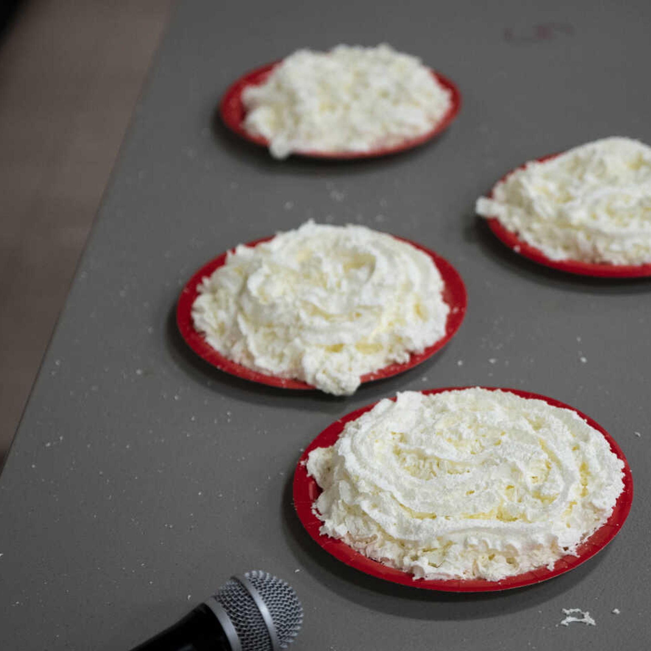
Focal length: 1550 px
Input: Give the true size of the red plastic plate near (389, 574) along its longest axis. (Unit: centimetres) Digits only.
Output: 20.4
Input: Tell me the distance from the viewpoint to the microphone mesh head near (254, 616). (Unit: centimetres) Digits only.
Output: 86.9
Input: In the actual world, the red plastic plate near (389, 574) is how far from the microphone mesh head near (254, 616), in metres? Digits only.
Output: 0.102
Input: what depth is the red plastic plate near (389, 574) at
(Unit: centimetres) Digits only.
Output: 93.6
